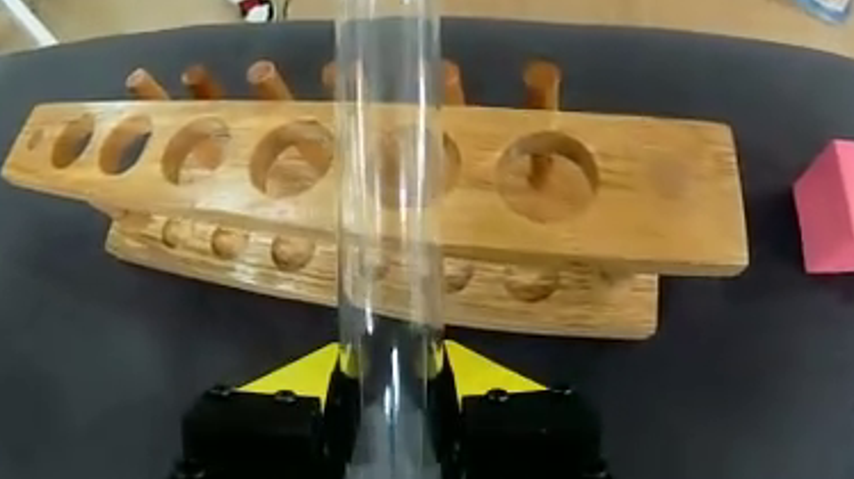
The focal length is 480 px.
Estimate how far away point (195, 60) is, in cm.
27.0
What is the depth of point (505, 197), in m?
0.099
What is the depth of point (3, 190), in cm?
25.9
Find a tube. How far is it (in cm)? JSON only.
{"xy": [387, 28], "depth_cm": 9.5}
